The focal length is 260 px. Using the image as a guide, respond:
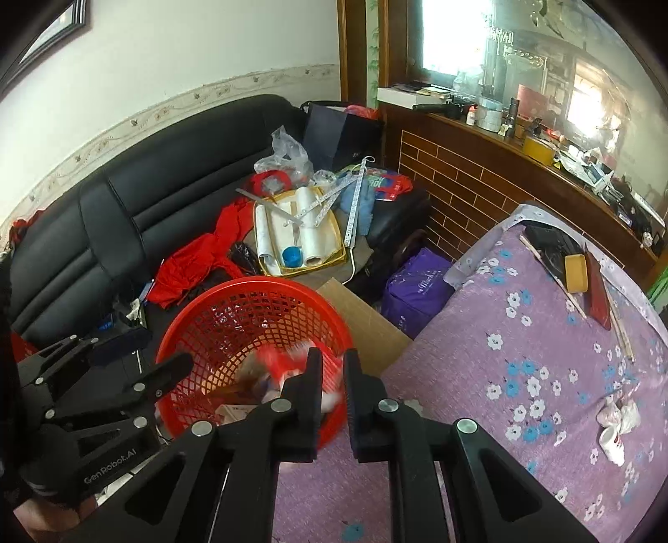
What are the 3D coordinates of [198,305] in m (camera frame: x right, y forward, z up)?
(-0.148, 0.262, -0.018)

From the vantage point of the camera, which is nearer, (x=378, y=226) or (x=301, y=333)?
(x=301, y=333)

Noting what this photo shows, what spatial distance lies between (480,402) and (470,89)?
3.455ft

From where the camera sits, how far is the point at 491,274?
320 millimetres

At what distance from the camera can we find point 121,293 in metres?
0.708

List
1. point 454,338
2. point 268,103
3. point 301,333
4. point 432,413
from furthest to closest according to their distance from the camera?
point 268,103
point 301,333
point 454,338
point 432,413

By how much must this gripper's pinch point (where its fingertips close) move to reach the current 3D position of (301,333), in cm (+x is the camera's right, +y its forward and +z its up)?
(-3.6, 18.1, -1.9)

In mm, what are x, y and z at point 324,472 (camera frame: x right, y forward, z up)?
(-5, 186, -163)

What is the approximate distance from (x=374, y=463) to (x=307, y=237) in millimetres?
617

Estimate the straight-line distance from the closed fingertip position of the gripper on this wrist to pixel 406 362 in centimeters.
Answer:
15.6

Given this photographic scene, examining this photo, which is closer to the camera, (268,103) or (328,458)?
(328,458)

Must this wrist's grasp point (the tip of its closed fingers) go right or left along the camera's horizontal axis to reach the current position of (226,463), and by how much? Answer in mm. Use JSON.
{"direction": "left", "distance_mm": 32}

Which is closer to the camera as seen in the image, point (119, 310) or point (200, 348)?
point (200, 348)

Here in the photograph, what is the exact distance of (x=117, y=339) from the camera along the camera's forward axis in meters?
0.140

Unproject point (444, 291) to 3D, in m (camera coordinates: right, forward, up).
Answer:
(0.436, 0.905, -0.009)

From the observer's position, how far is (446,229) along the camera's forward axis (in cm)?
93.9

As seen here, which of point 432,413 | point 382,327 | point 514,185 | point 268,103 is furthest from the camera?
point 268,103

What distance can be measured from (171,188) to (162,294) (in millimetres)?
390

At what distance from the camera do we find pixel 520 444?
0.177 meters

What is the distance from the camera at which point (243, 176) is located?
90.8 cm

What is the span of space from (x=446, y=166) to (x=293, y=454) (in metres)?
0.977

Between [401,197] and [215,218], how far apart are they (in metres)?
0.695

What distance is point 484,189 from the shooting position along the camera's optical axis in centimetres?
69.5

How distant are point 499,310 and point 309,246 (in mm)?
524

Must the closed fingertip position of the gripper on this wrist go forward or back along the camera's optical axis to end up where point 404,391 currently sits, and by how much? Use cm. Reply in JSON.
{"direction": "forward", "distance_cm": 10.3}

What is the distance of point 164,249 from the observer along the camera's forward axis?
0.803 meters

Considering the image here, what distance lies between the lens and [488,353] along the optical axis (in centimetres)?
25.0
